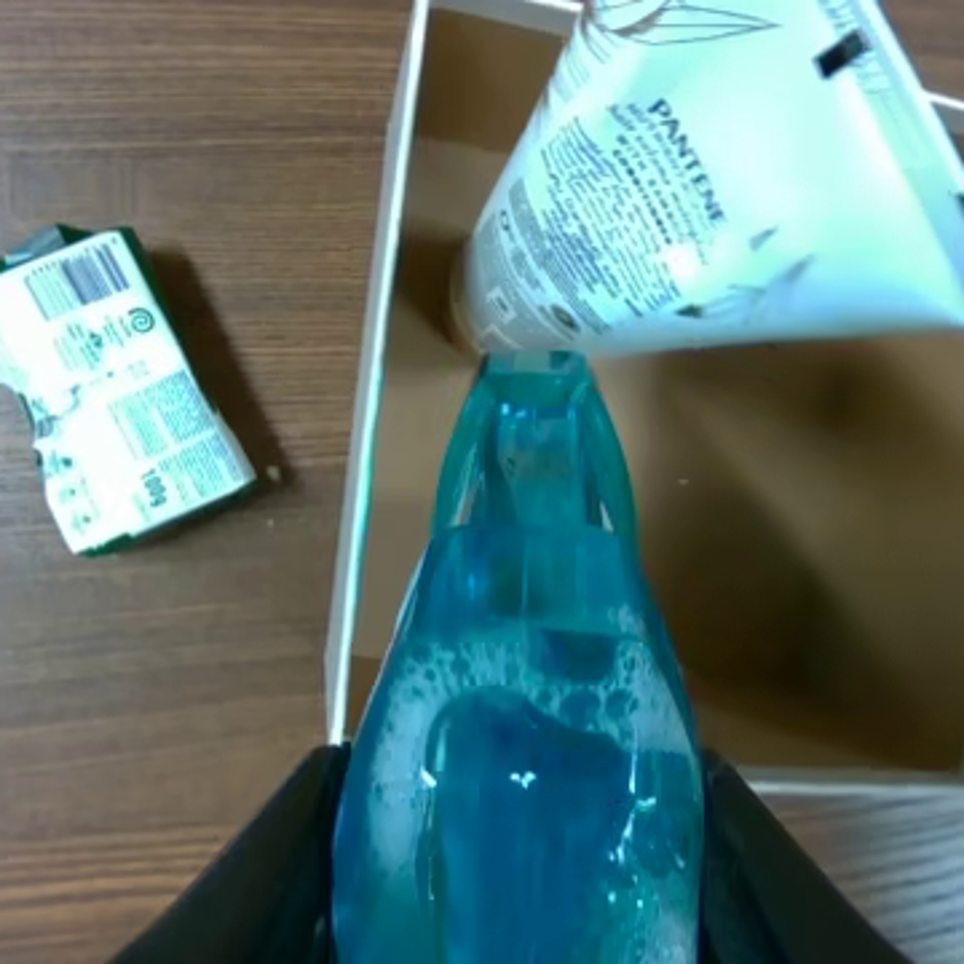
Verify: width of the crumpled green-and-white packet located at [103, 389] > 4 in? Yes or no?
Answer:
no
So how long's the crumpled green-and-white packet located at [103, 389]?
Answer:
roughly 3.5 in
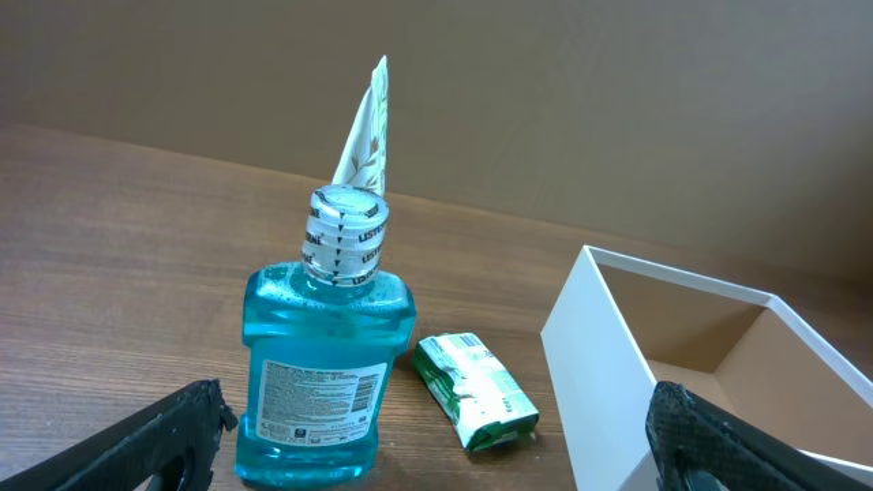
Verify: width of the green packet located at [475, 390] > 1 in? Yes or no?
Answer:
yes
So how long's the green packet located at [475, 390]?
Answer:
roughly 3.5 in
